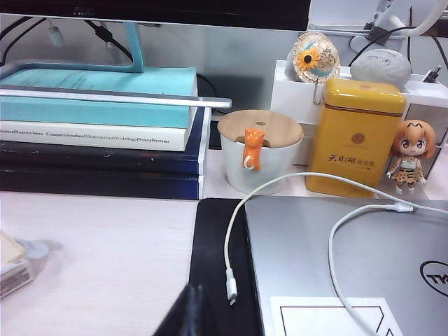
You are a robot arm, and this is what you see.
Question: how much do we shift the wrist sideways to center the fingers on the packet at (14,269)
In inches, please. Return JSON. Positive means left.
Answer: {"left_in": 6.3}

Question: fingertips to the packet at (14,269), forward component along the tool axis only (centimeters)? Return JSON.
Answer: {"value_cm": 10.5}

